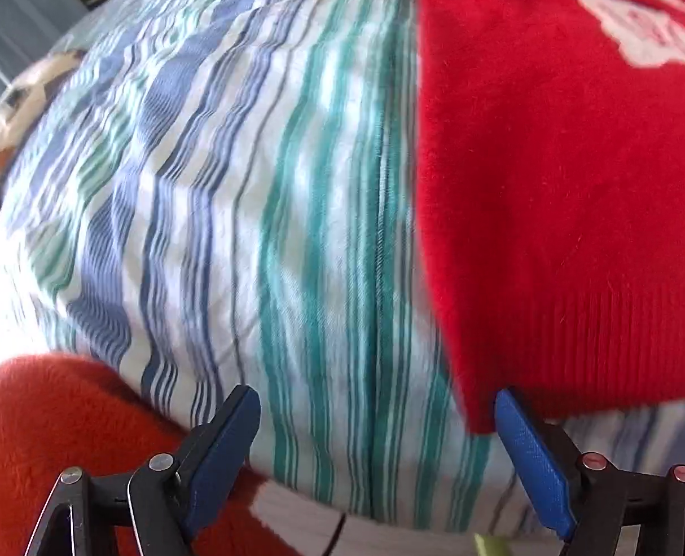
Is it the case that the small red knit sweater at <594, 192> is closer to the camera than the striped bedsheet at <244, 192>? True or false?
True
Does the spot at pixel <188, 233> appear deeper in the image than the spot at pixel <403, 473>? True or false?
True
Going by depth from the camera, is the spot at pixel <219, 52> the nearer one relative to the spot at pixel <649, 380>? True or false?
False
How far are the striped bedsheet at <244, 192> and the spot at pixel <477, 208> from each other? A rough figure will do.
Approximately 0.11 m
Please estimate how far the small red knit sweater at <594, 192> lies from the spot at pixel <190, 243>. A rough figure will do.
Approximately 0.19 m
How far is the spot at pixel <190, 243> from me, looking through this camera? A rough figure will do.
Approximately 0.17 m
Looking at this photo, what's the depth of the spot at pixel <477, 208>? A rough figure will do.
Approximately 0.13 m
